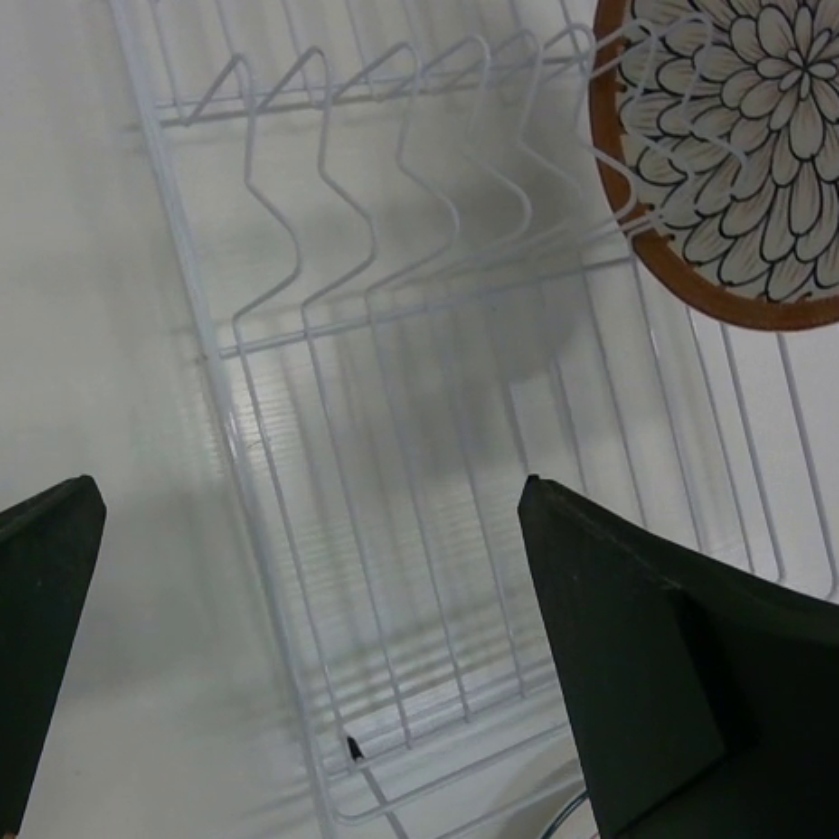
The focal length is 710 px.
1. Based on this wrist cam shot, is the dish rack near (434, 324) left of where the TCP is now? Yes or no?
no
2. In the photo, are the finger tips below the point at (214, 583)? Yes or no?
no
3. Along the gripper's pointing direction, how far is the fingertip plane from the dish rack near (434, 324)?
about 17.1 cm
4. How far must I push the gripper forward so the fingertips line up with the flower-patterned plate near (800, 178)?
about 14.5 cm
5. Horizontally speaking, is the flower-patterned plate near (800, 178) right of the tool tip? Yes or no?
yes
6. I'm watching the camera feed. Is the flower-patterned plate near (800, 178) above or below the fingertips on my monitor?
above
